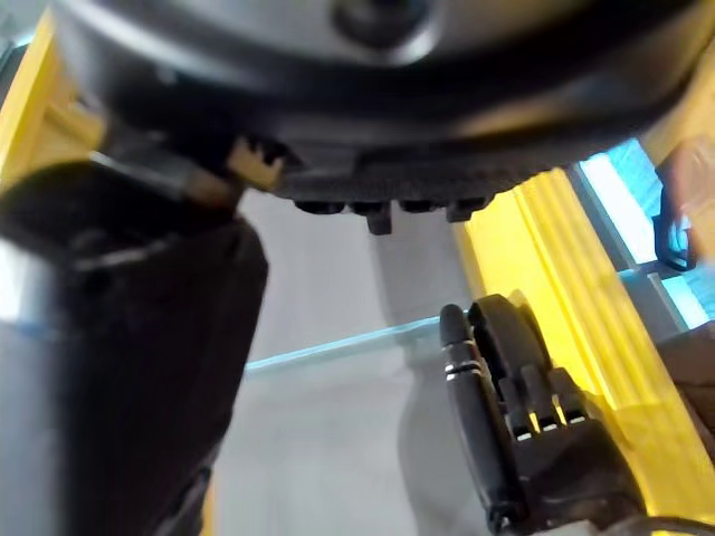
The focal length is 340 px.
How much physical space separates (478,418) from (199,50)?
0.20 m

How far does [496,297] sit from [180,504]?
248 millimetres

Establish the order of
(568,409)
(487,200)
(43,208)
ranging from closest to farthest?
(43,208) → (487,200) → (568,409)

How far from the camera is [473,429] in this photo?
0.618ft

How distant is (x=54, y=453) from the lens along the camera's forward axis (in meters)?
0.04

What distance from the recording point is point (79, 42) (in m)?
0.04

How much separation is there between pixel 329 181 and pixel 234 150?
2.0 centimetres

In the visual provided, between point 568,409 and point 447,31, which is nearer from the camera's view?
point 447,31

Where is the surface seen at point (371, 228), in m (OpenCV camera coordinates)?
(0.002, -0.017, 0.123)

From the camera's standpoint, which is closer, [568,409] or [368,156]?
[368,156]

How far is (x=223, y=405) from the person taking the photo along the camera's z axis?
63 mm

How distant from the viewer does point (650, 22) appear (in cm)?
4.5

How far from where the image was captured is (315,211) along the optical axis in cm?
10.1

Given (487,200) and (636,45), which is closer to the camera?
(636,45)

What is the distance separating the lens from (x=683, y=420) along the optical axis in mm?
209

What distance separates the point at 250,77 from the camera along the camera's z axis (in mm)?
44

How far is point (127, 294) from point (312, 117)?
0.112ft

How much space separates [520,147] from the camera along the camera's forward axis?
56 mm

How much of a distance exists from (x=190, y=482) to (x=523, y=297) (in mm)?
261

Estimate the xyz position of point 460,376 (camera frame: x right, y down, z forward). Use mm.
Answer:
(58, 61, 204)

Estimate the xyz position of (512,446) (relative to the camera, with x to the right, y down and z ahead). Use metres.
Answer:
(0.084, 0.096, 0.192)

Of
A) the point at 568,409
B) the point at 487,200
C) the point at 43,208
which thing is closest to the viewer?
the point at 43,208

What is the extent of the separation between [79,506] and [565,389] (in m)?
0.25
